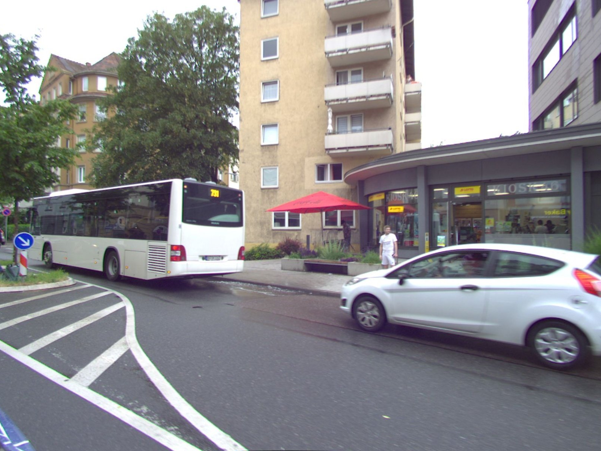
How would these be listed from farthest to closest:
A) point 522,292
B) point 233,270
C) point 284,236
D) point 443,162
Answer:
point 284,236
point 443,162
point 233,270
point 522,292

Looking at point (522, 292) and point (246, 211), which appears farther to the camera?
point (246, 211)

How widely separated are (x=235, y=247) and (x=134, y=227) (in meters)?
3.13

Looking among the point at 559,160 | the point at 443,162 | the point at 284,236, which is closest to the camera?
the point at 559,160

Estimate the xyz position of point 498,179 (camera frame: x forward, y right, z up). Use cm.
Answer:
(1395, 722, 163)

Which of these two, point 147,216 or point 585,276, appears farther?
point 147,216

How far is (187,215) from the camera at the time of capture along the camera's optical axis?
9210mm

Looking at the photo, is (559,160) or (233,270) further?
(559,160)

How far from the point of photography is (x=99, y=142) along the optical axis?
25.9 m

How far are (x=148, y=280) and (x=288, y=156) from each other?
49.5 feet

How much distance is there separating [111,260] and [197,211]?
13.5 feet

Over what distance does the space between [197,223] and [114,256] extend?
3878 millimetres

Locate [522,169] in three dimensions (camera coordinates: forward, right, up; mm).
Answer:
(13435, 7783, 1909)

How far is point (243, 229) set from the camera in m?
10.7

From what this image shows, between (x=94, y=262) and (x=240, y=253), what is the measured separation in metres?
5.32

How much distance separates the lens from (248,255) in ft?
35.6

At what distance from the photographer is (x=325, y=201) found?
1652cm

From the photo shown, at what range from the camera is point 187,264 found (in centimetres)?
918

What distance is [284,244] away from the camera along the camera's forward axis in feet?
68.6

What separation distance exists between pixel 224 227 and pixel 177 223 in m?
1.32

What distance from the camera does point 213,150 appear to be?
25.8m

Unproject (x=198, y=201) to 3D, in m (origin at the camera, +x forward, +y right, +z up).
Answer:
(9.68, -2.66, 0.61)

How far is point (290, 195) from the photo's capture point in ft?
77.0
